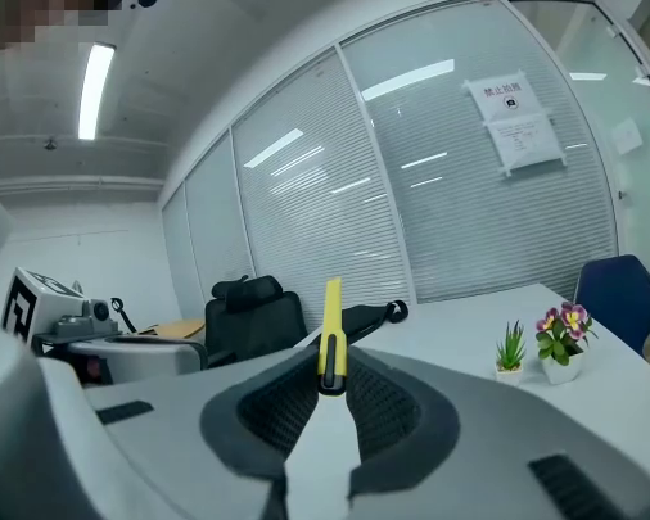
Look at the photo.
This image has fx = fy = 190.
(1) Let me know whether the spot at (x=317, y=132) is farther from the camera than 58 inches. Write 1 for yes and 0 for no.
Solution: 0
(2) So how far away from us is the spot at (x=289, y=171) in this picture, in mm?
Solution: approx. 1136 millimeters
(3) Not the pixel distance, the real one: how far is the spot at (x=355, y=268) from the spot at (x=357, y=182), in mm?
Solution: approx. 445 millimeters
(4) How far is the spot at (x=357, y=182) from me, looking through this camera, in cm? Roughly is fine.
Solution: approx. 93 centimeters
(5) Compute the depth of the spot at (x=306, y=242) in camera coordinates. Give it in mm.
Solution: approx. 1143 millimeters
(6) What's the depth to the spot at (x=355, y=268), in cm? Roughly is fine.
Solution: approx. 100 centimeters
